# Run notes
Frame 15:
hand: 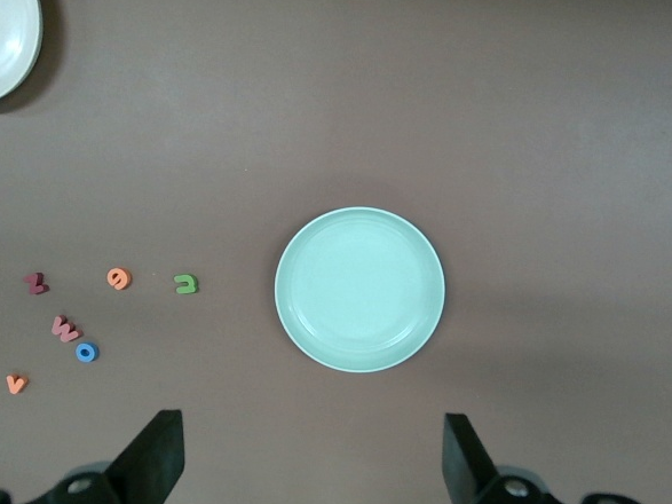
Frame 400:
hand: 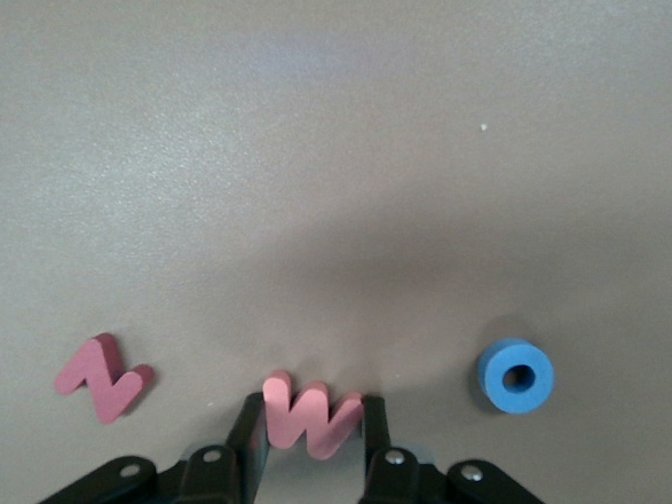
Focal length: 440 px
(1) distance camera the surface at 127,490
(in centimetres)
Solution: Looks like 10.3 cm.
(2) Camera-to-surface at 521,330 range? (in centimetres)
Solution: I'd estimate 15.7 cm.
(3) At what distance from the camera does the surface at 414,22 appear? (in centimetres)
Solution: Approximately 14.8 cm.
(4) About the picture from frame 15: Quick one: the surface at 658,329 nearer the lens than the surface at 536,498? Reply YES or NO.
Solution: NO
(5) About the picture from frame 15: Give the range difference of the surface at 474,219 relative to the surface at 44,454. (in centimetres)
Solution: Just about -9.3 cm.
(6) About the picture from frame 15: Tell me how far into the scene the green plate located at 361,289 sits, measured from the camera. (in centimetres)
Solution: The green plate located at 361,289 sits about 53.3 cm away.
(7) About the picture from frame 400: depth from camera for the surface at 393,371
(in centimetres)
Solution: I'd estimate 15.7 cm.
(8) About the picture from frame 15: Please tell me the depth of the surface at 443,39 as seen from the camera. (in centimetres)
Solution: I'd say 48.8 cm.
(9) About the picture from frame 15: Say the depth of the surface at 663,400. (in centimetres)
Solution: Its depth is about 53.4 cm.
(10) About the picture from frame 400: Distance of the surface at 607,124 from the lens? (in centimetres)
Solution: Estimated at 15.1 cm.
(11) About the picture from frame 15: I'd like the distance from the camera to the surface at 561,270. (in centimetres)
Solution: Looks like 51.8 cm.
